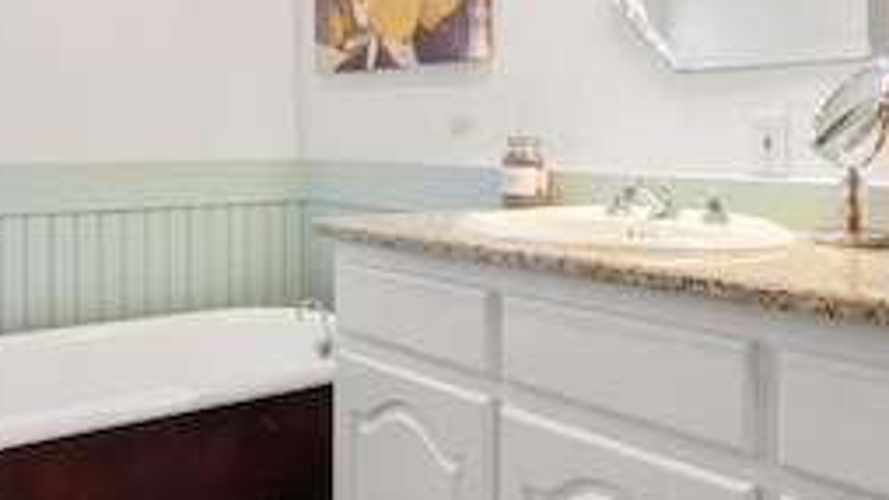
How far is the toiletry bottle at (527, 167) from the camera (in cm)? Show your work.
Opposite edges: (524, 135), (524, 208)
True span ≈ 16.3 cm
Span in pixels = 208 − 135 = 73 px
Focal length ≈ 930 px
Distance = focal length × true span ÷ span in pixels = 930 × 16.3 ÷ 73 = 207.7 cm
